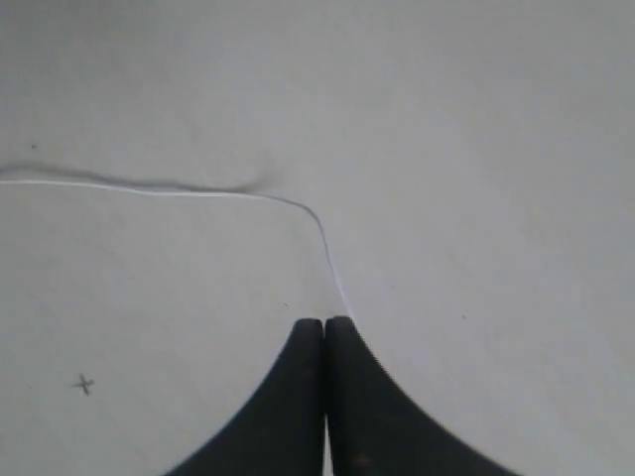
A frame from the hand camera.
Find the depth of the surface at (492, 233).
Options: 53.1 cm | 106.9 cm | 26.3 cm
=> 26.3 cm
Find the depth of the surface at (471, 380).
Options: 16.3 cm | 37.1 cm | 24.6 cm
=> 24.6 cm
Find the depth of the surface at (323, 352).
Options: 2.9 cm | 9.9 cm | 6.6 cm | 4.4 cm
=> 9.9 cm
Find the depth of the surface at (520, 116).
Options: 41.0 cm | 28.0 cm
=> 28.0 cm
